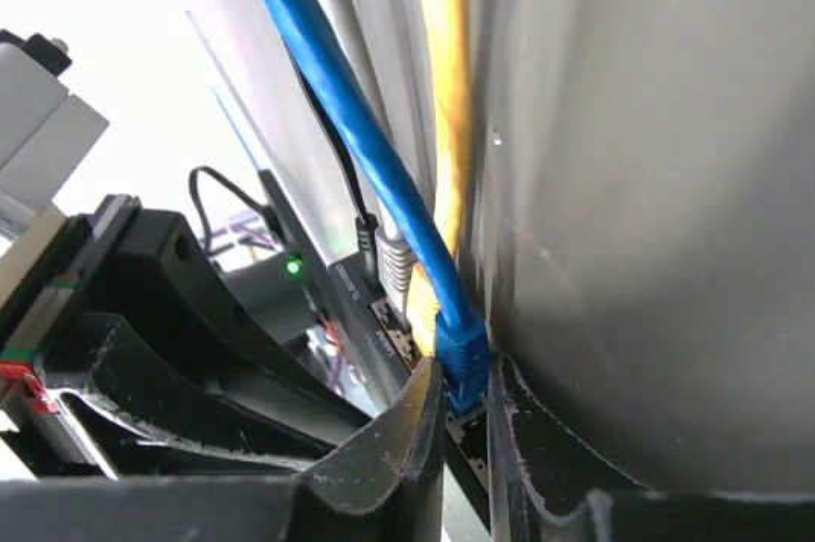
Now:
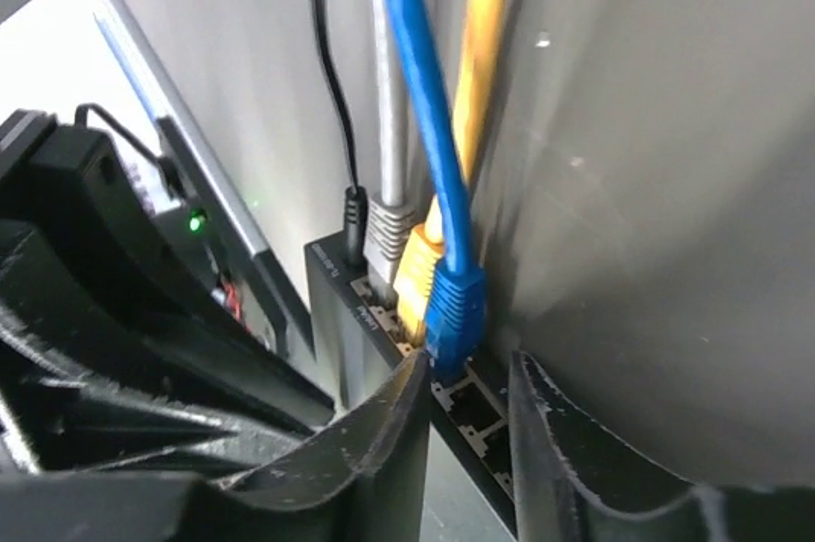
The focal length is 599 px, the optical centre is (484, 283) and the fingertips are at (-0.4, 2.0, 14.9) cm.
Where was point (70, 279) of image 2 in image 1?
[154, 356]
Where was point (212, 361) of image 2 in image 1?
[281, 409]
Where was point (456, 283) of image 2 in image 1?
[455, 340]
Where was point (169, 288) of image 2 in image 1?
[242, 347]
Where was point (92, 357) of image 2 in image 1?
[176, 422]
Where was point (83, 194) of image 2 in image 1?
[161, 275]
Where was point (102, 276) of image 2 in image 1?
[181, 347]
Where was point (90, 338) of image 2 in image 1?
[174, 405]
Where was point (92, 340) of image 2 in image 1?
[175, 406]
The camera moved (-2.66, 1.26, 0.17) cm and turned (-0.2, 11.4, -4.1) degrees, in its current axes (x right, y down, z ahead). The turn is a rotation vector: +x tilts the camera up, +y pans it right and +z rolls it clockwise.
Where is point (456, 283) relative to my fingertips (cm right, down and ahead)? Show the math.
Same point in image 1: (455, 340)
Lens distortion: small
Without the rotation = (455, 340) rotated by (0.2, -11.4, 4.1) degrees = (329, 333)
Shift in x = 329 - 456 = -127 px
Pixels from centre = 329 - 484 = -155 px
Depth = (focal length · move right - pixels from centre · move ahead) / shift = (599 · (-2.66) - (-155) · 0.17) / (-127) = (-1593.34 - (-26.35)) / (-127) = -1566.99 / (-127) = 12.3 cm
Right of the camera = (x - centre x) · depth / focal length = (456 - 484) · 12.3 / 599 = -0.6 cm
Down from the camera = (y - centre y) · depth / focal length = (283 - 283) · 12.3 / 599 = 0.0 cm
Offset = (right, down, depth) - fingertips = (-0.6, 0.0, 12.3) - (-0.4, 2.0, 14.9) = (-0.2, -2.0, -2.6) cm
Is that point where the fingertips would close? no
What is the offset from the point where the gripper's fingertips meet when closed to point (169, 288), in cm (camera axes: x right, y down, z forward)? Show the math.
Same point in image 1: (242, 347)
Lens distortion: small
Without the rotation = (242, 347) rotated by (0.2, -11.4, 4.1) degrees = (85, 328)
Shift in x = 85 - 169 = -84 px
Pixels from centre = 85 - 484 = -399 px
Depth = (focal length · move right - pixels from centre · move ahead) / shift = (599 · (-2.66) - (-399) · 0.17) / (-84) = (-1593.34 - (-67.83)) / (-84) = -1525.51 / (-84) = 18.2 cm
Right of the camera = (x - centre x) · depth / focal length = (169 - 484) · 18.2 / 599 = -9.6 cm
Down from the camera = (y - centre y) · depth / focal length = (288 - 283) · 18.2 / 599 = 0.2 cm
Offset = (right, down, depth) - fingertips = (-9.6, 0.2, 18.2) - (-0.4, 2.0, 14.9) = (-9.2, -1.8, 3.3) cm
Is that point where the fingertips would close? no
